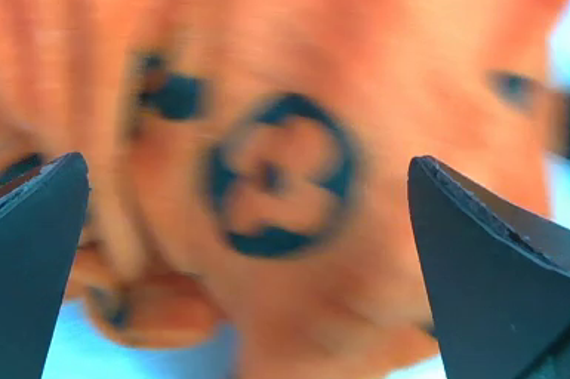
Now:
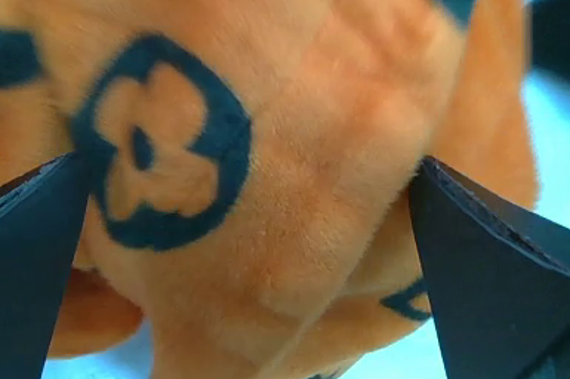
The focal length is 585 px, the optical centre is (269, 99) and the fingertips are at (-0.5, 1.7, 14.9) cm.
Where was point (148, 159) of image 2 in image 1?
[274, 186]
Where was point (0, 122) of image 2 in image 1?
[161, 146]
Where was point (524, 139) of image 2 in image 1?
[543, 197]
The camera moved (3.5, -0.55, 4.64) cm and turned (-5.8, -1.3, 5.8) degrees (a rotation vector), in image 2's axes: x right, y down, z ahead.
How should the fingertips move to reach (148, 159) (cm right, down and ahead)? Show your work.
Match in image 1: (274, 186)
Lens distortion: small
With the camera's turn undone = (274, 186) rotated by (5.8, 1.3, -5.8) degrees = (293, 125)
Parallax in x = 293 - 148 = 145 px
Pixels from centre = 293 - 269 = 24 px
Depth = (focal length * move right - pixels from centre * move ahead) / parallax = (585 * 3.5 - 24 * 4.64) / 145 = (2047.5 - 111.36) / 145 = 1936.14 / 145 = 13.4 cm
Right of the camera = (x - centre x) * depth / focal length = (148 - 269) * 13.4 / 585 = -2.8 cm
Down from the camera = (y - centre y) * depth / focal length = (159 - 99) * 13.4 / 585 = 1.4 cm
Offset = (right, down, depth) - fingertips = (-2.8, 1.4, 13.4) - (-0.5, 1.7, 14.9) = (-2.3, -0.3, -1.5) cm
Between the fingers? maybe
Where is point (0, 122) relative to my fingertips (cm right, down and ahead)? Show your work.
Match in image 1: (161, 146)
Lens distortion: small
With the camera's turn undone = (161, 146) rotated by (5.8, 1.3, -5.8) degrees = (177, 97)
Parallax in x = 177 - 0 = 177 px
Pixels from centre = 177 - 269 = -92 px
Depth = (focal length * move right - pixels from centre * move ahead) / parallax = (585 * 3.5 - (-92) * 4.64) / 177 = (2047.5 - (-426.88)) / 177 = 2474.38 / 177 = 14.0 cm
Right of the camera = (x - centre x) * depth / focal length = (0 - 269) * 14.0 / 585 = -6.4 cm
Down from the camera = (y - centre y) * depth / focal length = (122 - 99) * 14.0 / 585 = 0.6 cm
Offset = (right, down, depth) - fingertips = (-6.4, 0.6, 14.0) - (-0.5, 1.7, 14.9) = (-5.9, -1.1, -0.9) cm
Between the fingers? no
